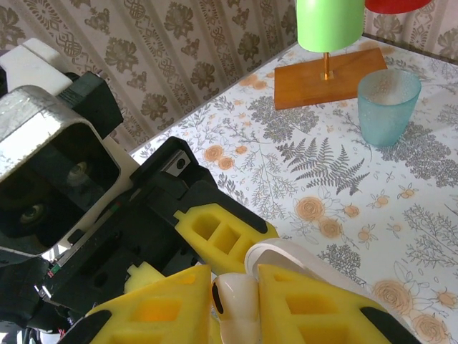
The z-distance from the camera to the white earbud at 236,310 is 0.083 metres.
